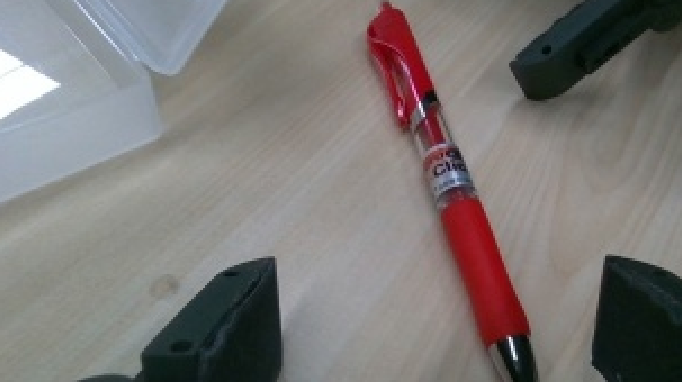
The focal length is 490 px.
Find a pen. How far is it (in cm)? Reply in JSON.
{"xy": [503, 326], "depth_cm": 11.2}
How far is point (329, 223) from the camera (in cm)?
12.9
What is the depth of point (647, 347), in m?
0.079
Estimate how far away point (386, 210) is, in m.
0.135
